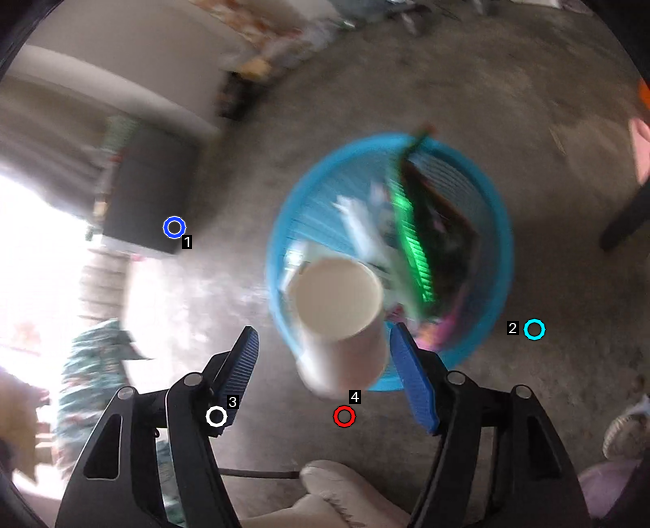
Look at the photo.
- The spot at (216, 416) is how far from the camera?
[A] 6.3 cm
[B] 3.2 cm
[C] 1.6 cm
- A
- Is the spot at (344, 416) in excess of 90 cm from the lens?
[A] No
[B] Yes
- A
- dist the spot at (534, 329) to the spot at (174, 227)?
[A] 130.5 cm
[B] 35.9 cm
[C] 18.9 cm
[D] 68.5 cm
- A
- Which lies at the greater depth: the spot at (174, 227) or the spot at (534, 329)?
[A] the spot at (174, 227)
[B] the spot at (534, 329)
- A
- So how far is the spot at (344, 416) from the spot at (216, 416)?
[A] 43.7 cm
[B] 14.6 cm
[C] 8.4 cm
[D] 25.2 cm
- A
